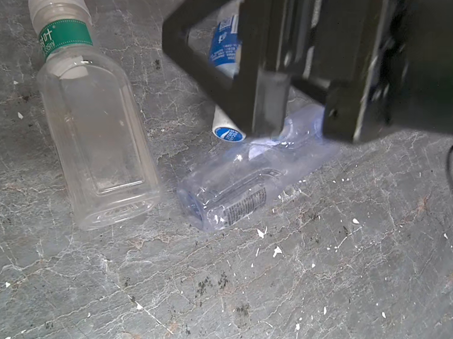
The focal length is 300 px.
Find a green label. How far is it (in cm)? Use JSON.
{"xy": [66, 32], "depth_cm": 20.9}
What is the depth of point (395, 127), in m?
0.128
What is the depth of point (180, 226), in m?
0.266
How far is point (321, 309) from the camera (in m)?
0.314
